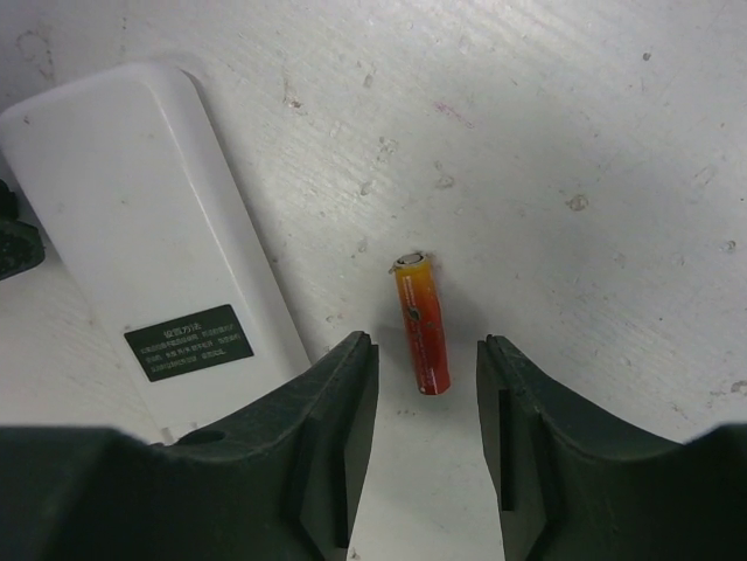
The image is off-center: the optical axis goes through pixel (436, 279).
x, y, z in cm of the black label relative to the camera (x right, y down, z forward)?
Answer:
(-6.9, 1.8, 14.5)
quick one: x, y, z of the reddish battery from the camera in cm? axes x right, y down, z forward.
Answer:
(-0.6, -0.2, 14.2)
